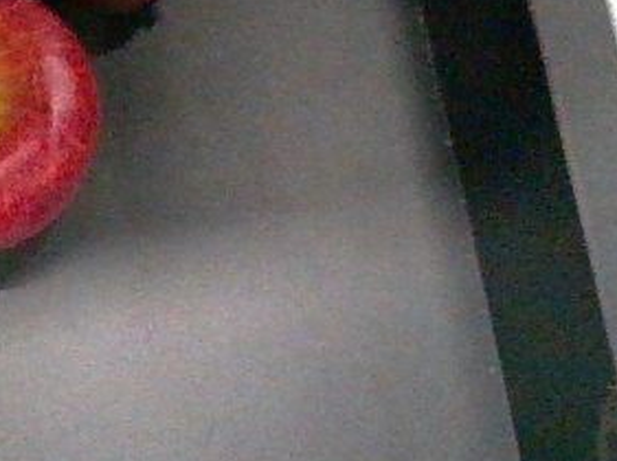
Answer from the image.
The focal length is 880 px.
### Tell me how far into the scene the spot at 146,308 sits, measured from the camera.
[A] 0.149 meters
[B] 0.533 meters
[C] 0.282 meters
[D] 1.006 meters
[C]

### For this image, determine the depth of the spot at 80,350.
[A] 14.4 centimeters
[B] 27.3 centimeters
[B]

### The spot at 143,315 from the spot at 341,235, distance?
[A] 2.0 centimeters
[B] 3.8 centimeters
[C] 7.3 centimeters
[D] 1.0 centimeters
[C]

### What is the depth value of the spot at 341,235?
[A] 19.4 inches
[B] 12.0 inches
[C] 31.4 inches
[B]

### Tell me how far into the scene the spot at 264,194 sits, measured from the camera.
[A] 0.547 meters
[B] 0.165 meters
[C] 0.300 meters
[C]

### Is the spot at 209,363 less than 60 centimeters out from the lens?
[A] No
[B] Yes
[B]

